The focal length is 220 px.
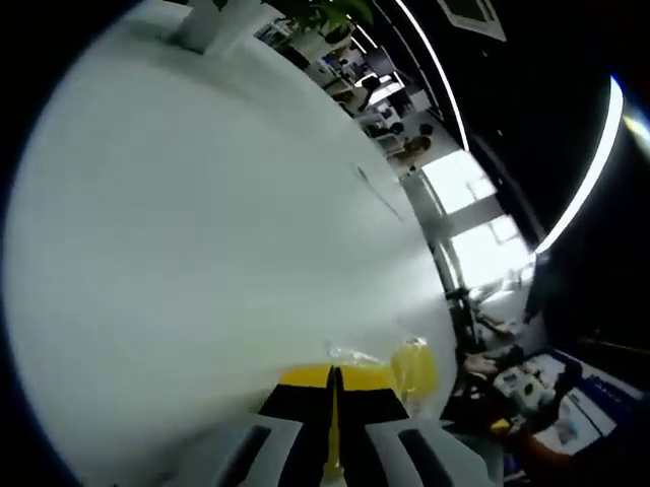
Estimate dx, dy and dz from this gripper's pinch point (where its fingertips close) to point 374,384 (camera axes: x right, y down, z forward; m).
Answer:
(0.019, 0.000, -0.044)

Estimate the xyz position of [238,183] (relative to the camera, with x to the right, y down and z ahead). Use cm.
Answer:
(-8.2, -6.9, 15.8)

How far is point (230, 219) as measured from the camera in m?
0.141

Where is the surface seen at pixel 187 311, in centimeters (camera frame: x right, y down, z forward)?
(-8.0, 2.5, 9.4)

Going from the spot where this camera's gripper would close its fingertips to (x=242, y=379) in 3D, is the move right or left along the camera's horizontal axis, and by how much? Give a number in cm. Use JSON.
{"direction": "left", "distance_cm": 5.2}

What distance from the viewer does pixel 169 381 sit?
2.72 inches

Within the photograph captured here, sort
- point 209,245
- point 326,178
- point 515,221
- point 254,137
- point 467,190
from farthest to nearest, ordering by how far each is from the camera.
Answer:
1. point 467,190
2. point 515,221
3. point 326,178
4. point 254,137
5. point 209,245

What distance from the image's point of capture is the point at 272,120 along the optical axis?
0.805ft

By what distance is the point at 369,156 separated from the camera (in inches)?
26.85

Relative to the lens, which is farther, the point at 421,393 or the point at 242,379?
the point at 421,393

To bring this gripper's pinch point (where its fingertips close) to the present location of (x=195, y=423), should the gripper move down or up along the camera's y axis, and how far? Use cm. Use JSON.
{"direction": "down", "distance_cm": 3.0}

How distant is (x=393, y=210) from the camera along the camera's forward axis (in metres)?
0.614

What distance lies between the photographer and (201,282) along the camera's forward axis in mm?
108

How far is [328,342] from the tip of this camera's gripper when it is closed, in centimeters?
5.6

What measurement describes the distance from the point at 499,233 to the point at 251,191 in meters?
5.280

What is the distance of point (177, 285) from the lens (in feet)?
0.308

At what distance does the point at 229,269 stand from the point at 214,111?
17.8cm

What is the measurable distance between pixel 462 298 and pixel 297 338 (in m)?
1.128

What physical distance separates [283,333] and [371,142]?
41.68 inches

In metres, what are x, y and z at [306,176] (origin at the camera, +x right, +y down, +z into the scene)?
(-0.039, -0.115, 0.259)

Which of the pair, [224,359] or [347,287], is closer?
[224,359]

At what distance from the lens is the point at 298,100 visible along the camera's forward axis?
0.368 metres

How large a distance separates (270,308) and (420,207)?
1.283 metres

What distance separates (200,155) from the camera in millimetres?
131

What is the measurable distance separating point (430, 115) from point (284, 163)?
280.14 inches

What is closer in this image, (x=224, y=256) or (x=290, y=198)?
(x=224, y=256)

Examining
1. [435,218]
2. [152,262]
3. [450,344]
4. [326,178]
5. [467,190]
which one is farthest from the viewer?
[467,190]
